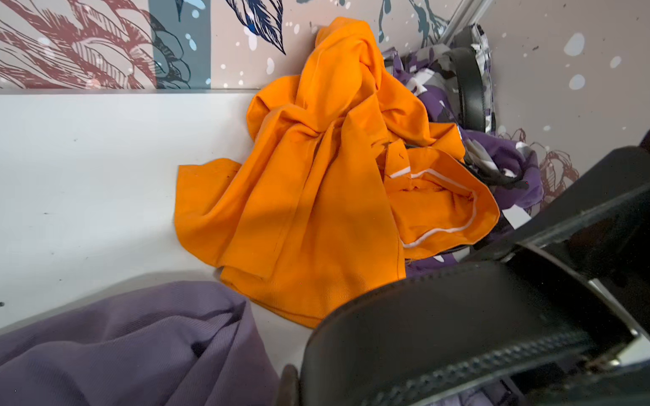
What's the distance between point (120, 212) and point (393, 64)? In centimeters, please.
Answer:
51.9 centimeters
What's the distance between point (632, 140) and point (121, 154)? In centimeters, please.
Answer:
78.8 centimeters
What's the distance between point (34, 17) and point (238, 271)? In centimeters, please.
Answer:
38.0 centimeters
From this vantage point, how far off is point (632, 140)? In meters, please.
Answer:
0.525 meters
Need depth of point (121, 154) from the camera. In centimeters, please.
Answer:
33.0 centimeters
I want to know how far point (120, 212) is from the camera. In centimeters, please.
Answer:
28.8 centimeters
